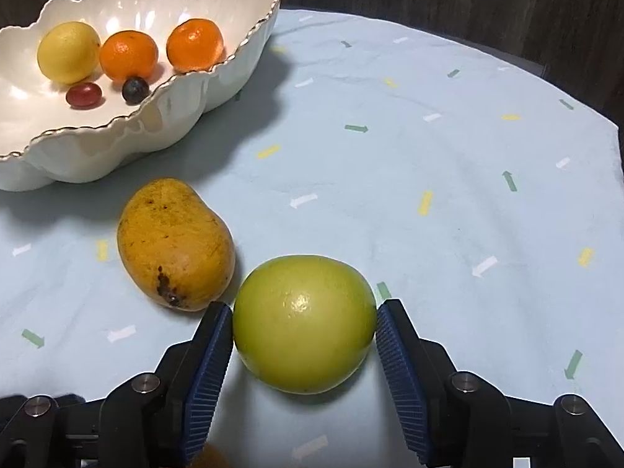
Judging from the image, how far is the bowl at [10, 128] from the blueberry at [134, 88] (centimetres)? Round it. 12 centimetres
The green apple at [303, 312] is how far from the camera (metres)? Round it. 0.10 metres
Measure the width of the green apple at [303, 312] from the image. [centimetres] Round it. 4 centimetres
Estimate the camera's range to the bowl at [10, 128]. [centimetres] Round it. 24 centimetres
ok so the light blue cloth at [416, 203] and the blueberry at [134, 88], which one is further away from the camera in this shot The blueberry
